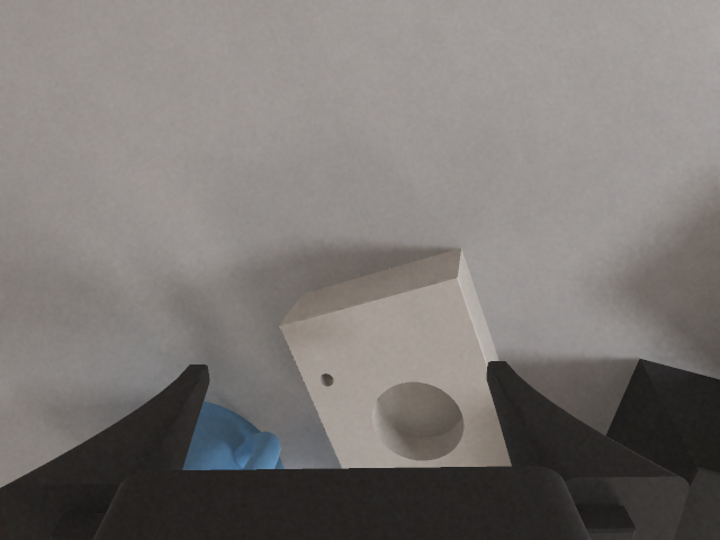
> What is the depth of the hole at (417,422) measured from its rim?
Roughly 1.4 centimeters
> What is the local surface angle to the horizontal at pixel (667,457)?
Roughly 90°
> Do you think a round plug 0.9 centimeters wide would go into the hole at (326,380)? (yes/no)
No
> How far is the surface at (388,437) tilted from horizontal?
Roughly 90°
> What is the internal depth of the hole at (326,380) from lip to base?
Roughly 0.5 centimeters
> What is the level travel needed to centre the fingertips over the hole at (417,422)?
Roughly 4.1 centimeters
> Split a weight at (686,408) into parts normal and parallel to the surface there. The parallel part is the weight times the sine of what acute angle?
Roughly 90°
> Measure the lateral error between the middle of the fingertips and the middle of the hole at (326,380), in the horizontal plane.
Roughly 2.9 centimeters
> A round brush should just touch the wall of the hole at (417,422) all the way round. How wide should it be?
Roughly 3.2 centimeters
